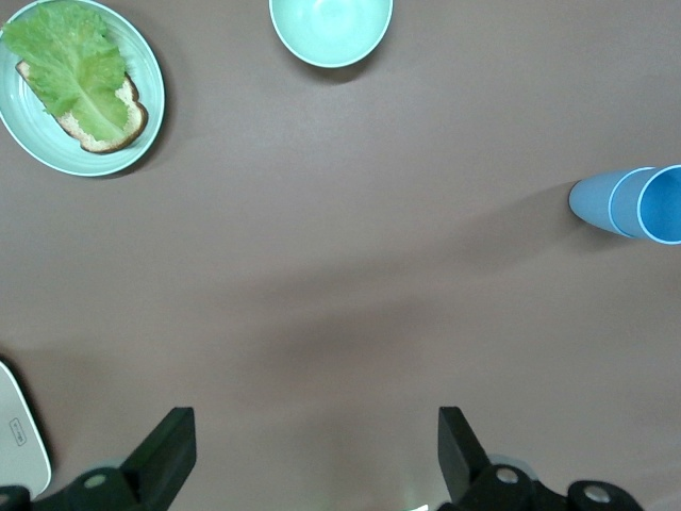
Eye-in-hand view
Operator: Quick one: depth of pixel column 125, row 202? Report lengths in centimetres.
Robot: about 53.4cm
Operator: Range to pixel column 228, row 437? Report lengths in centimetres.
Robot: about 60.8cm
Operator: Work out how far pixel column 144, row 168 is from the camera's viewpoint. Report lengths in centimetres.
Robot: about 52.5cm
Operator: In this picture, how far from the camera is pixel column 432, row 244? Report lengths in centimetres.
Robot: about 55.6cm
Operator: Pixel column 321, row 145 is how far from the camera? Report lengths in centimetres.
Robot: about 52.6cm
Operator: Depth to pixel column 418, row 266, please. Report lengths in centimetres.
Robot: about 56.2cm
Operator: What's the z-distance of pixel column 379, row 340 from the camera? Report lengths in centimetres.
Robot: about 58.2cm
